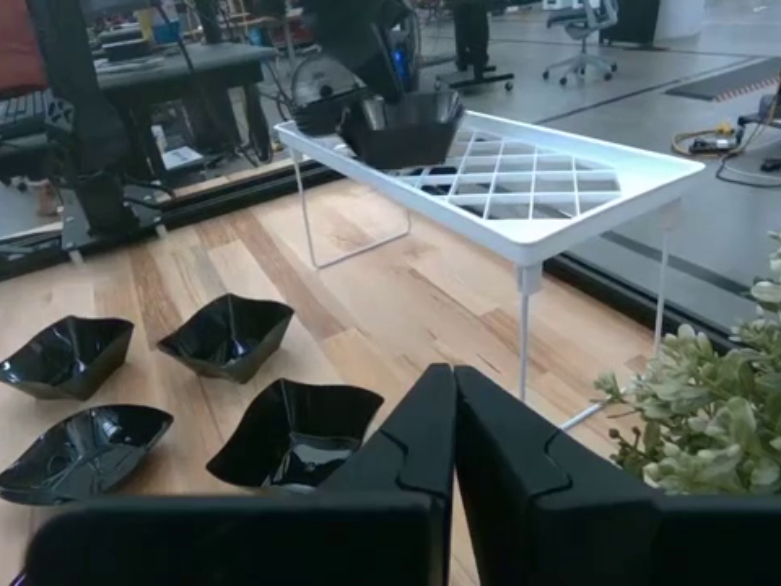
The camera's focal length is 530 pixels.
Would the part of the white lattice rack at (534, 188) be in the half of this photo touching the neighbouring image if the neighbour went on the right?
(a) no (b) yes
b
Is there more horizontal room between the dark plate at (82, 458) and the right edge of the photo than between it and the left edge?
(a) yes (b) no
a
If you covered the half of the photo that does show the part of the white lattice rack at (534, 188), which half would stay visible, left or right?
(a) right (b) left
b
